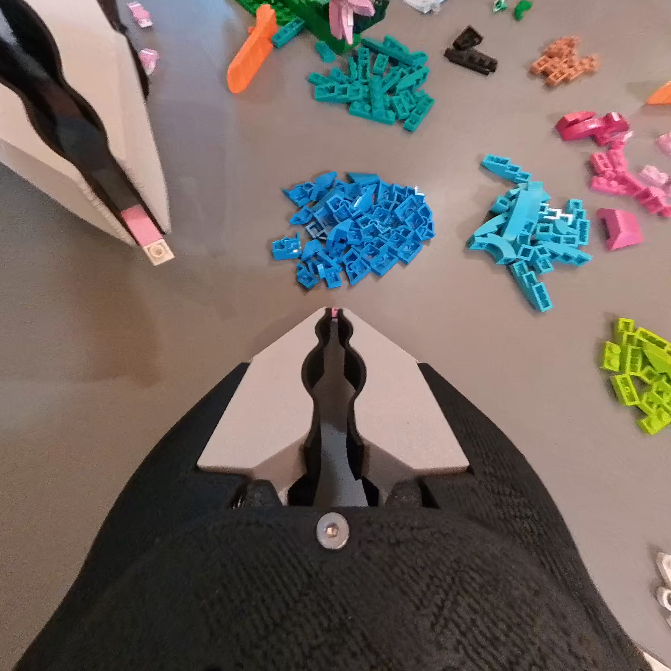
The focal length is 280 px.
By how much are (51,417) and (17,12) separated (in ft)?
0.51

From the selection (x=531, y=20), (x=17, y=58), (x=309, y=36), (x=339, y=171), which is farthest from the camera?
(x=531, y=20)

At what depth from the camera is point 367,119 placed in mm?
198

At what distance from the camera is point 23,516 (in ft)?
0.41

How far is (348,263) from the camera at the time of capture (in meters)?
0.16

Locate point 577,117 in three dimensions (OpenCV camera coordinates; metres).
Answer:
(0.171, -0.154, 0.199)

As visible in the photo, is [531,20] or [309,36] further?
[531,20]

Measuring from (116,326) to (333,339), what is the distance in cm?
11.6

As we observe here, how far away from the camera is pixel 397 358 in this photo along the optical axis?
98 mm

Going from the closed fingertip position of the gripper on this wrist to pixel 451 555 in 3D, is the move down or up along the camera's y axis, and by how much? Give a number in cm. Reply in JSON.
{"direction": "down", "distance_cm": 5.0}

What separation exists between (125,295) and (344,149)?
0.16 meters

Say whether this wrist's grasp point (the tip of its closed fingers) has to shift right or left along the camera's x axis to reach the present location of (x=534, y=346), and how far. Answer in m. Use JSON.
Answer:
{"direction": "right", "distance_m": 0.114}

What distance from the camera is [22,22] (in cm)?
9.5

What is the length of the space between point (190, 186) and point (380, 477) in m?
0.19

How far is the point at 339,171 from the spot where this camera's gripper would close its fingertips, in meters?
0.10

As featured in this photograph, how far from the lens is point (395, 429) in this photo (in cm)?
7.3

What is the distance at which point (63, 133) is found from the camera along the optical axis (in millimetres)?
176

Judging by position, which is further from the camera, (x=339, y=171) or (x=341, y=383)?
(x=339, y=171)

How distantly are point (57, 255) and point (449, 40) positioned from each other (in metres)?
0.32

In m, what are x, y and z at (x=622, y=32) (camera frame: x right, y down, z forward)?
(0.244, -0.258, 0.240)

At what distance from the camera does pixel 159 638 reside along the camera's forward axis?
39 mm

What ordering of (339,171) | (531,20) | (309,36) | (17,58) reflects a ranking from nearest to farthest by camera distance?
(17,58) → (339,171) → (309,36) → (531,20)

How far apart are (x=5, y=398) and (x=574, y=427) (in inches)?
11.40

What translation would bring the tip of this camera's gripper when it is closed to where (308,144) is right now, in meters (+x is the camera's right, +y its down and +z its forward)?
(-0.018, -0.114, 0.036)

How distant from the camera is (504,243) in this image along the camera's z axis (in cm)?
16.8

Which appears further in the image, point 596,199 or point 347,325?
point 596,199

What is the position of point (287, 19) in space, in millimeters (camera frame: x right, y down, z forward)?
(-37, -240, 214)
